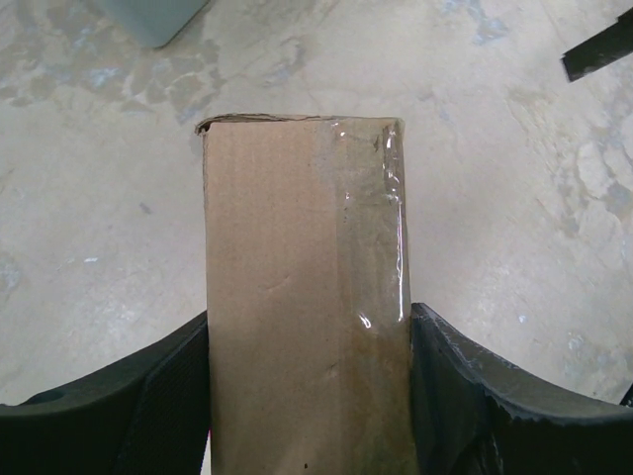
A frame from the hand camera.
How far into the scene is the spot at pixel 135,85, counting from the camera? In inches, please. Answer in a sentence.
The spot at pixel 135,85 appears at a camera distance of 13.0 in.
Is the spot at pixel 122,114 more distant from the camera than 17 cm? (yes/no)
Yes
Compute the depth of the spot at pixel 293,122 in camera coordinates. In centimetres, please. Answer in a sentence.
Looking through the camera, the spot at pixel 293,122 is about 12.6 cm away.
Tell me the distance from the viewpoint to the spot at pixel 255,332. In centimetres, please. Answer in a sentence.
Looking through the camera, the spot at pixel 255,332 is about 12.1 cm away.
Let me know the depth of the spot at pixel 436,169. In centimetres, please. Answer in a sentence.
In this image, the depth of the spot at pixel 436,169 is roughly 32.0 cm.
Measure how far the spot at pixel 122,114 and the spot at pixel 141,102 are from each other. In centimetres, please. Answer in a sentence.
The direct distance between the spot at pixel 122,114 and the spot at pixel 141,102 works out to 1.7 cm.
